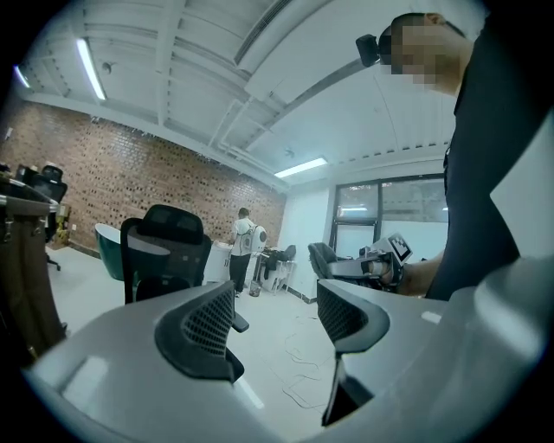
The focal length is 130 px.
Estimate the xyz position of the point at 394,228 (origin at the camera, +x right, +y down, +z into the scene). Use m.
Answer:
(2.120, 0.178, 1.905)

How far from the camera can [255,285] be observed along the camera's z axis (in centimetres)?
256.6

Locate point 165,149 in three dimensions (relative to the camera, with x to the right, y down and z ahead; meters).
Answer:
(-2.139, -1.346, 1.885)

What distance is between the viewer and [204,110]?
65.81 inches

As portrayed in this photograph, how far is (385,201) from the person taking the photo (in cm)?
210.5

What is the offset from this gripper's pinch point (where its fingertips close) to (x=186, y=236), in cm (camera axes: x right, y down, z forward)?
(-52.5, 4.7, 54.8)

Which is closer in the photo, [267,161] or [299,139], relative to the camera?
[299,139]

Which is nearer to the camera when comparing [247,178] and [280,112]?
[280,112]

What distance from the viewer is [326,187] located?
2.843m

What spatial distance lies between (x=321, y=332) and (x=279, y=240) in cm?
240.8

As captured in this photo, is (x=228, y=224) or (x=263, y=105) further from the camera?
(x=228, y=224)

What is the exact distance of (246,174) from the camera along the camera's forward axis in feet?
9.853

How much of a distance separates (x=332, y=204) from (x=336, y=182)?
0.554m

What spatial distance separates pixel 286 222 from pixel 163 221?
3.092 metres

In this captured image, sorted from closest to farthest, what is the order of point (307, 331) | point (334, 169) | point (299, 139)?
point (307, 331), point (299, 139), point (334, 169)

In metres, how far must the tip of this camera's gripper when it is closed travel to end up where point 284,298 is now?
2.837

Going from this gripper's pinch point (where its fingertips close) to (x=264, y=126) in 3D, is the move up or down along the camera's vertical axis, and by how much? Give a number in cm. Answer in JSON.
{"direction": "up", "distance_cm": 146.2}

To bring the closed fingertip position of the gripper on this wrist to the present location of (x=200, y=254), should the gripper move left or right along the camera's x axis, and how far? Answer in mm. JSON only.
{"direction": "left", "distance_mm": 487}

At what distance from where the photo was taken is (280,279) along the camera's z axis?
8.882ft

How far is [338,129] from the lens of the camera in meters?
1.694

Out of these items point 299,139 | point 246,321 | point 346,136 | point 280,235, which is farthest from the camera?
point 280,235

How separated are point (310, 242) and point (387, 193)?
1.897 metres

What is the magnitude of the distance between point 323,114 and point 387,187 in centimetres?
185.6

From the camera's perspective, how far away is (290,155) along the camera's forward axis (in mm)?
2108

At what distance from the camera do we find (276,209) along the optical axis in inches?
141.64

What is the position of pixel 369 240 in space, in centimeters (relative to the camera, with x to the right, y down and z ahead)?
(175.5, 41.9, 218.4)

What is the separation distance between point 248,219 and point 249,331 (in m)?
1.687
